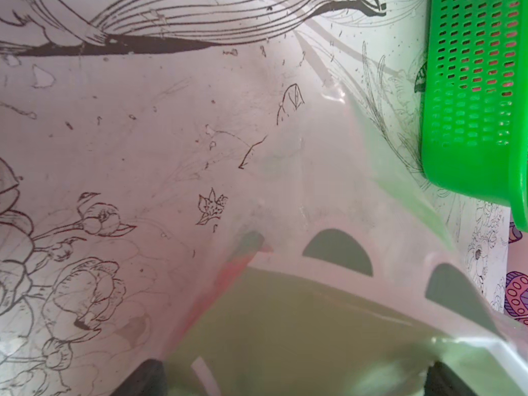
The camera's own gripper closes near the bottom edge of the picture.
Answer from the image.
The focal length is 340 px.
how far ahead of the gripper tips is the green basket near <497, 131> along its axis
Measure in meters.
0.196
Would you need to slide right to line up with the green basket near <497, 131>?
yes
